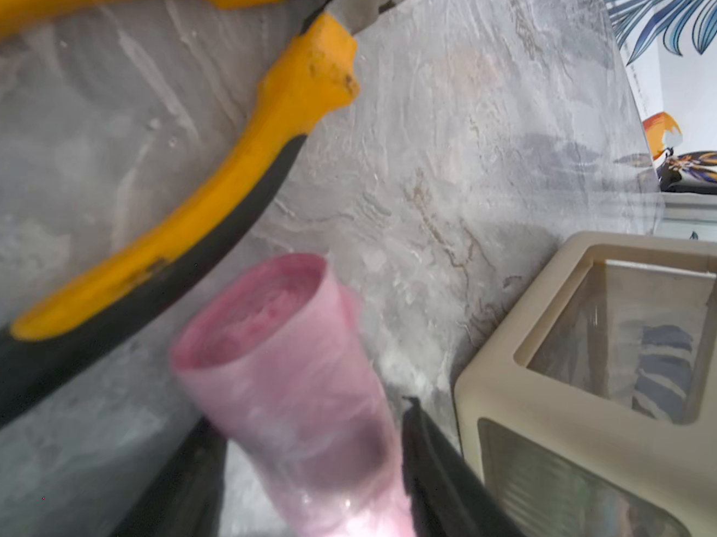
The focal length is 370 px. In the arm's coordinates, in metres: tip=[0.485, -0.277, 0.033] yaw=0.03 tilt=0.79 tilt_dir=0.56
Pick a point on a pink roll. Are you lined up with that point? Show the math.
Pink roll: at (333, 476)
Where the gripper would land, going straight down: (316, 430)
Gap right in the picture ≈ -0.004 m
Gap up in the picture ≈ -0.004 m
Picture right, in the arm's axes = (cos(yaw), sin(yaw)) = (cos(0.03), sin(0.03)) = (1.000, 0.030)
Picture up, in the arm's axes = (-sin(yaw), cos(yaw)) = (-0.030, 1.000)
Move = gap right × picture right + gap up × picture up = -0.004 × (1.000, 0.030) + (-0.004) × (-0.030, 1.000) = (-0.004, -0.004) m
Goal = tip + move = (0.485, -0.277) + (-0.004, -0.004) = (0.481, -0.281) m
Length of the move = √((-0.004)² + (-0.004)²) = 0.006 m
Lined up (within 0.02 m)? 0.006 < 0.02, so yes
